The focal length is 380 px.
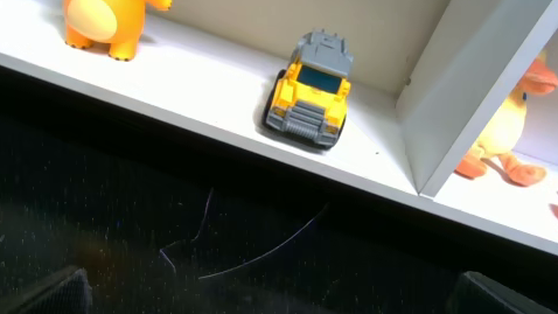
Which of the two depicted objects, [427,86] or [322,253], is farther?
[427,86]

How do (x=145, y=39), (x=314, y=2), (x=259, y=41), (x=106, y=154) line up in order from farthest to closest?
(x=259, y=41)
(x=314, y=2)
(x=145, y=39)
(x=106, y=154)

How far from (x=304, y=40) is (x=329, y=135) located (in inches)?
3.34

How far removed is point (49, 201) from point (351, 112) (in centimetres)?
29.7

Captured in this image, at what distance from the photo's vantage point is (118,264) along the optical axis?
264mm

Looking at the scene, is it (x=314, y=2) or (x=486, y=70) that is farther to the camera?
(x=314, y=2)

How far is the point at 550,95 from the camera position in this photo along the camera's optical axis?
415 mm

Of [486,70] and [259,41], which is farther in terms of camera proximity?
[259,41]

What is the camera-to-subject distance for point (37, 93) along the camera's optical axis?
41.7 cm

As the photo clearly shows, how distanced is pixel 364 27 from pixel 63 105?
13.78 inches

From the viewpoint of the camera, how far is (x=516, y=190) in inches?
14.38

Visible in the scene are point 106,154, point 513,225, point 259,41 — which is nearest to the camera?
point 513,225

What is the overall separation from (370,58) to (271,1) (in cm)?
13.0

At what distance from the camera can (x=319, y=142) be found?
0.299m

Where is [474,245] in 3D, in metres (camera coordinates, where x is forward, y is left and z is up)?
(0.442, -0.221, -0.101)

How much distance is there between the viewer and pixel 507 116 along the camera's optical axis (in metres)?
0.365

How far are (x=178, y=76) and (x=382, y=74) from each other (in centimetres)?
24.0

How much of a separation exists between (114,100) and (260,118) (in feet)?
0.399

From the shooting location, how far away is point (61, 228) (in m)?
0.275

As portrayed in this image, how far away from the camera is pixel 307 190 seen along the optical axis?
42.5 centimetres

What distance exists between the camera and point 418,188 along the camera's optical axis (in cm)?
31.1

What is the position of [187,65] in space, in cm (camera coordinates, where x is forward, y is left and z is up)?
(37.6, 9.2, 9.0)

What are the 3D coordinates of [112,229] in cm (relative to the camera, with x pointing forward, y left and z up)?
(29.0, 13.4, -5.8)
